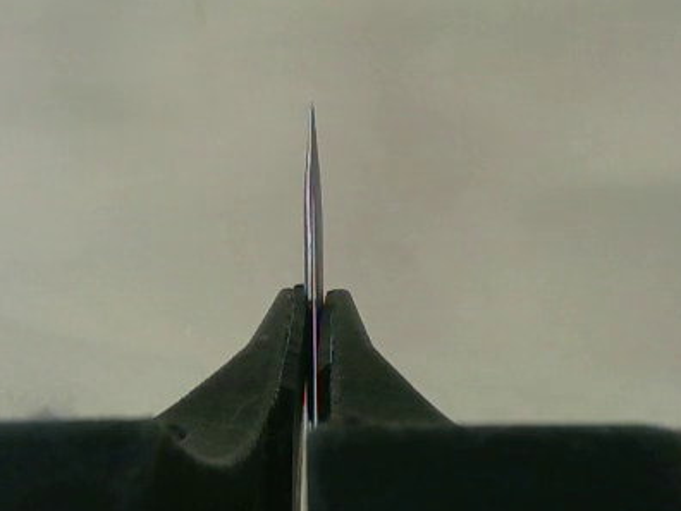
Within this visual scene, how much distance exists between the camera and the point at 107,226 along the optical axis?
0.338 metres

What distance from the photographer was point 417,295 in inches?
11.07

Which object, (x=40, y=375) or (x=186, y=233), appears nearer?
(x=186, y=233)

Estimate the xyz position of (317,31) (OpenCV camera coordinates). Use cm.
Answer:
(-0.9, -8.6, 25.6)

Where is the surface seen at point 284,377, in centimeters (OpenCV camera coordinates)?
(-0.8, 1.7, 9.5)

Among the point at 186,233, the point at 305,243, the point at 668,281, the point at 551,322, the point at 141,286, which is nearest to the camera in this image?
the point at 668,281

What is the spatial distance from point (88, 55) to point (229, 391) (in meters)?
0.261

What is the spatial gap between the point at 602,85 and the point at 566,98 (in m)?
0.012

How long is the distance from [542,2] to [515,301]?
0.367 ft

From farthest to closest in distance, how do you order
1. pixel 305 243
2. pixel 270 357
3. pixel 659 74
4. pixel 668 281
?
pixel 305 243, pixel 668 281, pixel 659 74, pixel 270 357

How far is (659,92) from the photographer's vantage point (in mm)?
216

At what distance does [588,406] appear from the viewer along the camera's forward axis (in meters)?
0.268

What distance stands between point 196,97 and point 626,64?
0.565 ft

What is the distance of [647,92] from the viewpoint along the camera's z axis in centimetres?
21.7

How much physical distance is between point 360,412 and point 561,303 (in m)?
0.193

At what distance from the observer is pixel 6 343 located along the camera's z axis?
40.7 centimetres

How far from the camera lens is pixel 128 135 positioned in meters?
0.312

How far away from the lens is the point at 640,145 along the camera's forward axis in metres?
0.224

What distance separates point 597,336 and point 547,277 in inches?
1.15

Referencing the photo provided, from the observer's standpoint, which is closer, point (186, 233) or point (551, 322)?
point (551, 322)

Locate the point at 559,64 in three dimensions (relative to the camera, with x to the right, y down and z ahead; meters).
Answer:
(0.075, -0.065, 0.225)

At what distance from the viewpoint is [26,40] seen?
316 mm

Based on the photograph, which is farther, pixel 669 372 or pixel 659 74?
pixel 669 372
